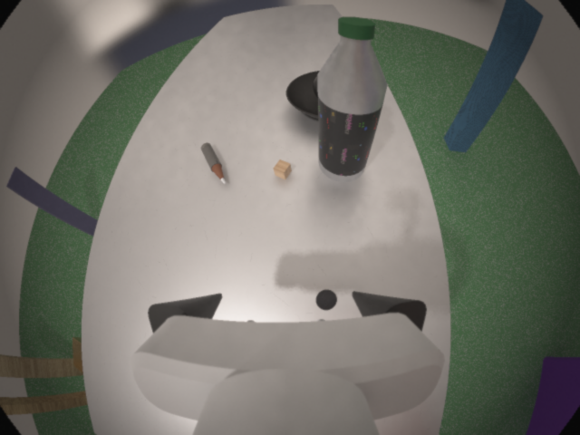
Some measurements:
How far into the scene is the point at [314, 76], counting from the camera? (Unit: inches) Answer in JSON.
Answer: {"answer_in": 14.0}
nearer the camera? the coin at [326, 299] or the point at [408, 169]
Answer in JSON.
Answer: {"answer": "coin at [326, 299]"}
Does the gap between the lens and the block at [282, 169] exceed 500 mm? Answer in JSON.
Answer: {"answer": false}
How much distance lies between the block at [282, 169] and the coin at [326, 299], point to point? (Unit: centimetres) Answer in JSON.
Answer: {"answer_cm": 17.1}
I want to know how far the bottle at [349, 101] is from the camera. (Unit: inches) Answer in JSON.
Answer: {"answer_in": 6.3}
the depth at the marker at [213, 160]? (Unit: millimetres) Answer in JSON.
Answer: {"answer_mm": 299}
